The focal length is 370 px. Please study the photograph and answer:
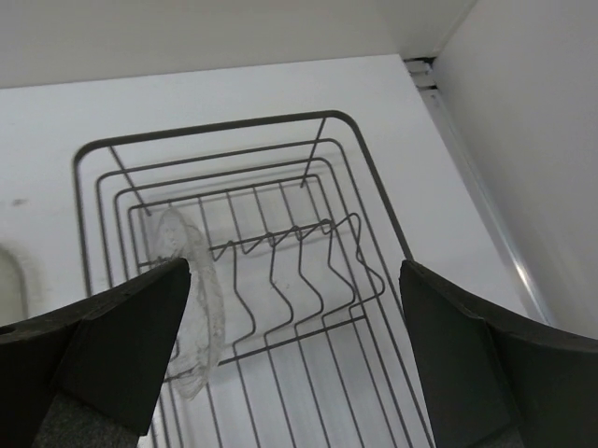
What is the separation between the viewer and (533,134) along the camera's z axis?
0.479 meters

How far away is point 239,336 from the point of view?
367 mm

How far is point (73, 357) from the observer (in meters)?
0.077

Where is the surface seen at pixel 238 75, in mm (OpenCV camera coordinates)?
(-91, -195, 486)

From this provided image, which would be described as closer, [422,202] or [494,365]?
[494,365]

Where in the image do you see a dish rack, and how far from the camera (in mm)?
[207,128], 321 mm

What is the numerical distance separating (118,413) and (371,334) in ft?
1.087

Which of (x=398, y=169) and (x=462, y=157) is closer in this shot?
(x=398, y=169)

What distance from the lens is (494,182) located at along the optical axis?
21.52 inches

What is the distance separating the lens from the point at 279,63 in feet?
1.667

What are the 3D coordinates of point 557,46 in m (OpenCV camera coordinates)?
(0.294, -0.206, 0.427)

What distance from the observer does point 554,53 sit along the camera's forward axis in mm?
431

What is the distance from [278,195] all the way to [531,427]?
1.255ft

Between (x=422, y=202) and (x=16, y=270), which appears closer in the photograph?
(x=16, y=270)

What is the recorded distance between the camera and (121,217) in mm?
387

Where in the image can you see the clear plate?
(191, 299)

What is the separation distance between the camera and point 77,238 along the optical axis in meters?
0.369

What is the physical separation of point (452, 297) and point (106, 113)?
1.481 ft

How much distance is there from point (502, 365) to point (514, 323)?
16mm
